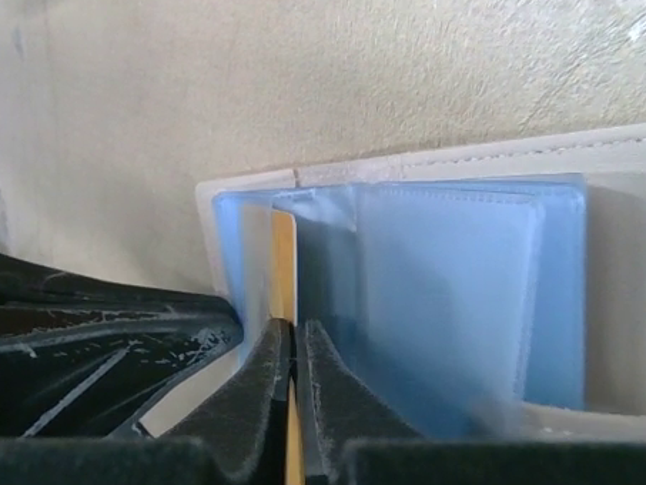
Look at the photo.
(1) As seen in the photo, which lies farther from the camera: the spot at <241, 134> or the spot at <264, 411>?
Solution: spot at <241, 134>
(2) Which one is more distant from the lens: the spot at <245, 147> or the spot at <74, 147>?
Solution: spot at <74, 147>
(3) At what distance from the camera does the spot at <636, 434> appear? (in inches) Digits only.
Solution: 3.9
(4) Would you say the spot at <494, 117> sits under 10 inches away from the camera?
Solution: Yes
